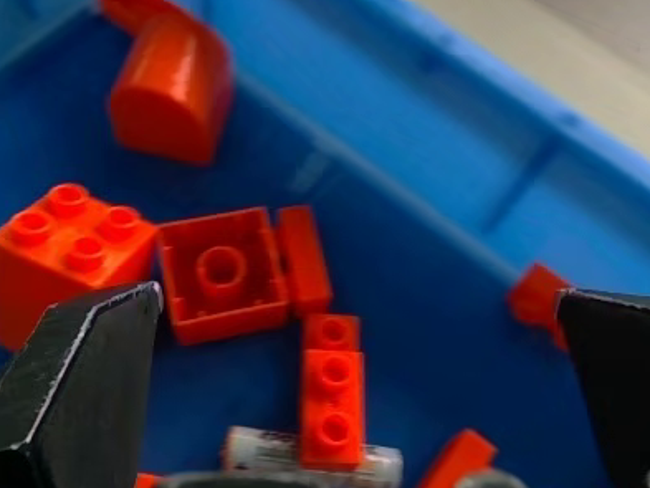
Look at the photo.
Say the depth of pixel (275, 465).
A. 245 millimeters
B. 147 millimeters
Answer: B
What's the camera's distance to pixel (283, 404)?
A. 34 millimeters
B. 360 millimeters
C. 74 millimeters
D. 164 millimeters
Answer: D
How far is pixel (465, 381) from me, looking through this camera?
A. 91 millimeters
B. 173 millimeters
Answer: B
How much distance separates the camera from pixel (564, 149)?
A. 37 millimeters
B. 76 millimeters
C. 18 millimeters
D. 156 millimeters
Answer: D
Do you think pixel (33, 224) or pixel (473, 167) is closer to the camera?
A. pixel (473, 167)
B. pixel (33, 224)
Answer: B
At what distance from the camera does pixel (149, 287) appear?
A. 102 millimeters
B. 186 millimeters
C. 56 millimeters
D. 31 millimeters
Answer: A
